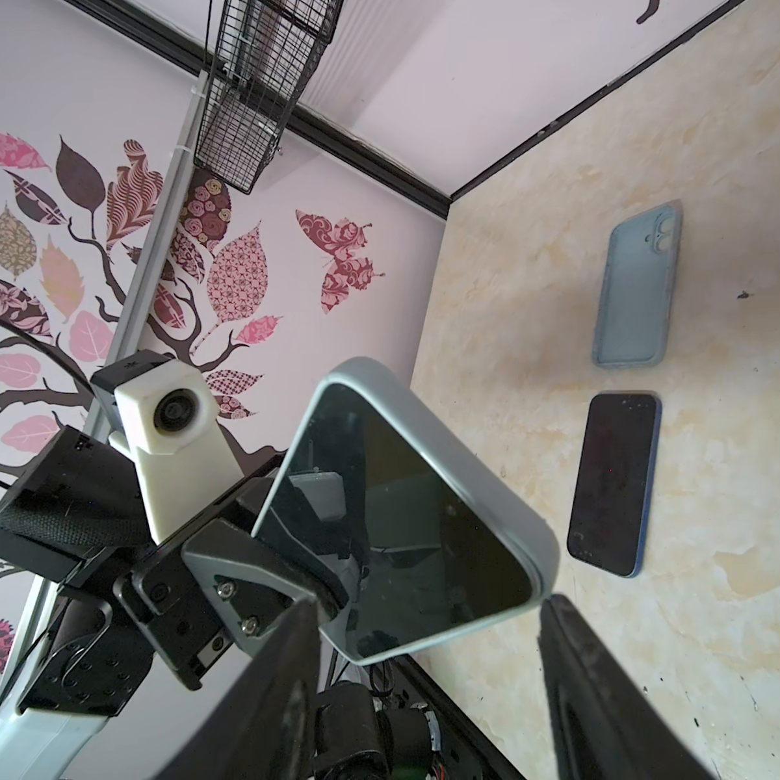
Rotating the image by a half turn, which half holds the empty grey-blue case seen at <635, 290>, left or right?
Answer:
Left
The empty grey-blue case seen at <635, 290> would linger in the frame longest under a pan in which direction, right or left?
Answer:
Right
